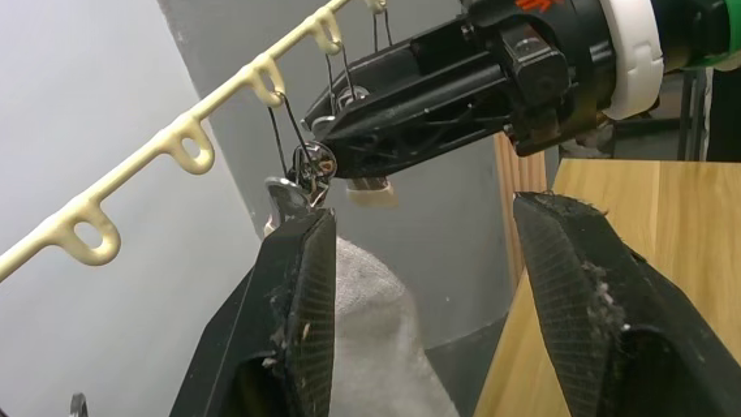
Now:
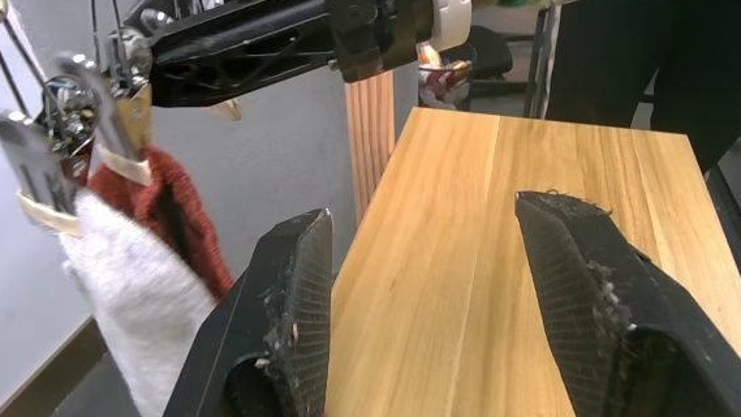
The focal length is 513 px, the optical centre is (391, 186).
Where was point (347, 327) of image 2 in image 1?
[516, 388]
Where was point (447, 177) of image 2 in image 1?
hidden
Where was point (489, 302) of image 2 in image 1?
hidden
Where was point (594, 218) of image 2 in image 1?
on the gripper
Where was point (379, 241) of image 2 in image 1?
hidden
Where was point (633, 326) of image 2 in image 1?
on the gripper
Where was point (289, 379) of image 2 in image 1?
on the gripper
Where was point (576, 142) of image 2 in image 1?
out of view
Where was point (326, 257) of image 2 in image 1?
on the gripper
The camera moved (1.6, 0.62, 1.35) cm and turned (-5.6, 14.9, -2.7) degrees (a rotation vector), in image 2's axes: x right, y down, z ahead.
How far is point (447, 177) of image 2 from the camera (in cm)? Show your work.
In image 1: hidden, so can't triangulate
Depth ≈ 46.7 cm
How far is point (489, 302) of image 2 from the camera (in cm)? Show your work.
In image 1: hidden, so can't triangulate
Depth ≈ 35.4 cm
